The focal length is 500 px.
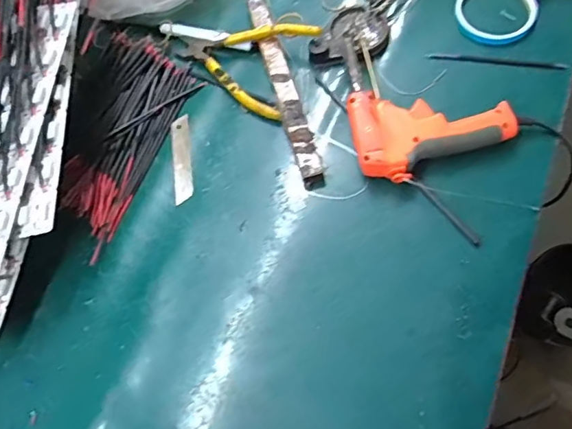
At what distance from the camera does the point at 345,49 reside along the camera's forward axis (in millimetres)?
506

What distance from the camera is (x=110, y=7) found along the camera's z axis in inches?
21.44

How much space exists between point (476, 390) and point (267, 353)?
173mm

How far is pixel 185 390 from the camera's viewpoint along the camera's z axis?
43.0cm

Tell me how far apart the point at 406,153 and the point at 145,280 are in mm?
263

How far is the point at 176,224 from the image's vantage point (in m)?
0.49

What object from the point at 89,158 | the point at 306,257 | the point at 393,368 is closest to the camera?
the point at 393,368

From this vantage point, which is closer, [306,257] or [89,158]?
[306,257]

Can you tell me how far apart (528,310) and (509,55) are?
27.95 inches

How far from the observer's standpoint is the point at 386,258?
442 millimetres

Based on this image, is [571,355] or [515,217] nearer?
[515,217]

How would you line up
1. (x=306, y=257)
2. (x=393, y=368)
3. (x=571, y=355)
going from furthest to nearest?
(x=571, y=355) → (x=306, y=257) → (x=393, y=368)

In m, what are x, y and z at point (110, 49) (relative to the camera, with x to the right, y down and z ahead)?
(-0.190, -0.181, 0.568)

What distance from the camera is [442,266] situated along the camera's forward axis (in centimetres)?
43.1

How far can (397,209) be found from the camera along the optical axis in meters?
0.46

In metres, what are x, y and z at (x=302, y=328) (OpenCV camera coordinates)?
(0.015, 0.097, 0.430)

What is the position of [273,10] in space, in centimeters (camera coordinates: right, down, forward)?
(-1.3, -23.1, 56.7)

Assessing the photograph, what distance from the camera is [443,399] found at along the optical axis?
39.3 cm

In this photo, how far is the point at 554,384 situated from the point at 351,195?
2.756ft

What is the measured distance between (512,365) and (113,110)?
919 millimetres

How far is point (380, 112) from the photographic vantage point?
463mm

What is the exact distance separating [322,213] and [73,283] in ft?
0.77

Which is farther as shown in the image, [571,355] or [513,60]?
[571,355]
